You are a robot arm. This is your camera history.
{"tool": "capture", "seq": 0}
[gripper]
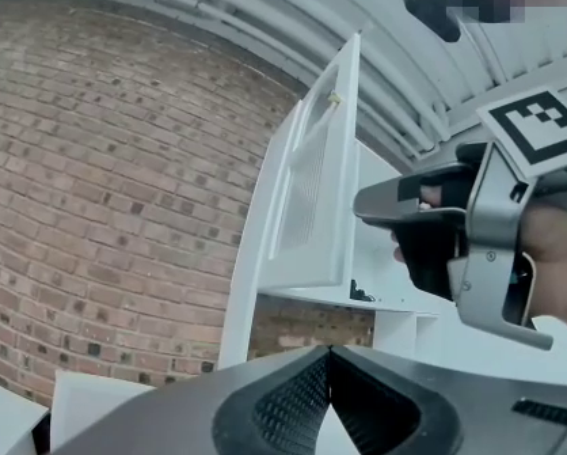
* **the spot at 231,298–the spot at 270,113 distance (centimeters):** 90.7
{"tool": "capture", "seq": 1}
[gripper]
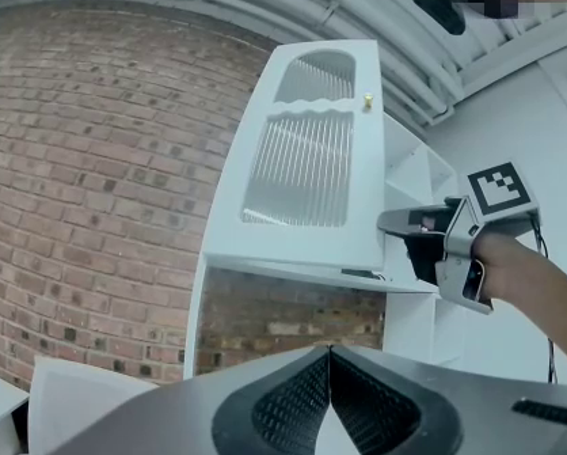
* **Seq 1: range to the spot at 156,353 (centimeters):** 52.8
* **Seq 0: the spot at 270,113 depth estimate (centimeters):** 102.2
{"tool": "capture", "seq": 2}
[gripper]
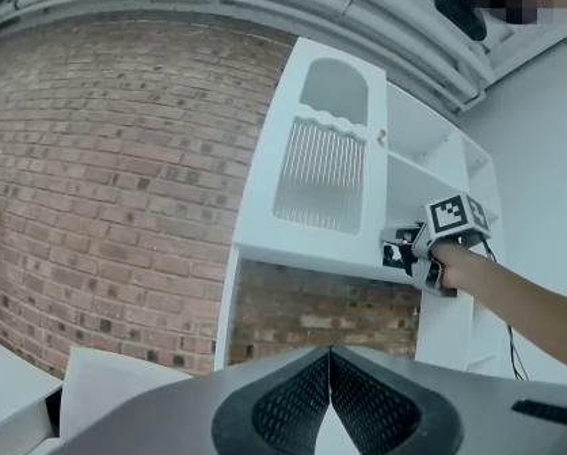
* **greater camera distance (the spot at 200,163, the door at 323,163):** spot at 200,163
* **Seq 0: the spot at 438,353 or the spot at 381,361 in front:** spot at 381,361
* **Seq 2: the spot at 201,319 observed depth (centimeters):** 59.9
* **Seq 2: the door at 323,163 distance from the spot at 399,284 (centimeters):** 64.5
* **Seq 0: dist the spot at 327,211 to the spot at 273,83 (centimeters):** 117.4
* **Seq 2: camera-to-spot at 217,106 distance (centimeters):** 77.0
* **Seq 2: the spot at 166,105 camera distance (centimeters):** 73.1
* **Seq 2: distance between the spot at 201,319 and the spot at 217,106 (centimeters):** 77.7
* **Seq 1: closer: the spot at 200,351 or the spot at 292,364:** spot at 292,364
